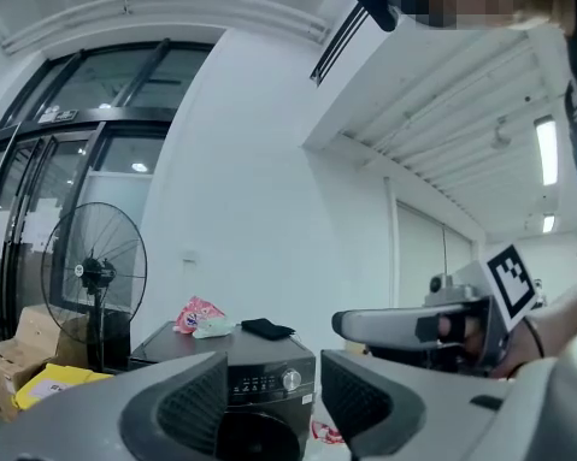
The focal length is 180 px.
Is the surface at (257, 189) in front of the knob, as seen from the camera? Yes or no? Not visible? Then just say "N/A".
no
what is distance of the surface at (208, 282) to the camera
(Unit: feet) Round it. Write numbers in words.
four feet
